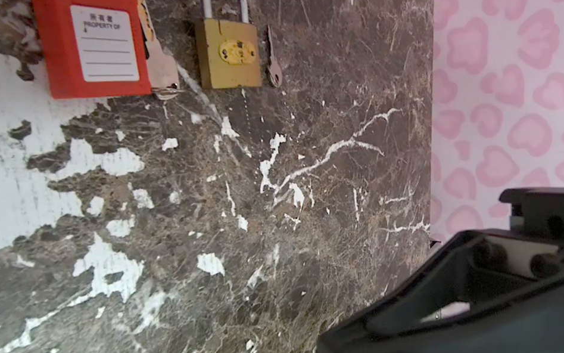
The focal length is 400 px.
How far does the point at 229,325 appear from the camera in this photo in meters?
0.303

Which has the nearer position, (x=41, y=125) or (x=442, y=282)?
(x=442, y=282)

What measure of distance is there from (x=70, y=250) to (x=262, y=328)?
16.8 centimetres

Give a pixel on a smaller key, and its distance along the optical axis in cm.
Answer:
(274, 62), 32.7 cm

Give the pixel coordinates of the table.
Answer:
(167, 242)

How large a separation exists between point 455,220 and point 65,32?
2.377ft

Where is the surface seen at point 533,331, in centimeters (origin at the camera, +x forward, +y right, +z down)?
(8.3, 5.9, 3.4)

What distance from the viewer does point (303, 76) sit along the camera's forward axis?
1.193ft

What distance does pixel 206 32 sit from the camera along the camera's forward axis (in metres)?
0.259

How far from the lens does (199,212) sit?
0.278 metres

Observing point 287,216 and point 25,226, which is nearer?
point 25,226

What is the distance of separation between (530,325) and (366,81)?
0.406 metres

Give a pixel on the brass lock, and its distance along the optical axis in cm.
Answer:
(230, 53), 27.1 cm

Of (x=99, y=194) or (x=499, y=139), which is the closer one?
(x=99, y=194)

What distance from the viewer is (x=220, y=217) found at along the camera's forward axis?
29.2cm

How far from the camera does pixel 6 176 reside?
196 millimetres

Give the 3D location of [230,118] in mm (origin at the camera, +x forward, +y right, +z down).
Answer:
(297, -34, -38)

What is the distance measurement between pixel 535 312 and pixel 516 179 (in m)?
0.692

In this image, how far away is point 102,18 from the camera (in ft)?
0.669

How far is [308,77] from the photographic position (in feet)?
1.214

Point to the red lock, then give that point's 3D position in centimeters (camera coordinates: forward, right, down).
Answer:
(87, 44), at (19.9, -8.3, -5.4)
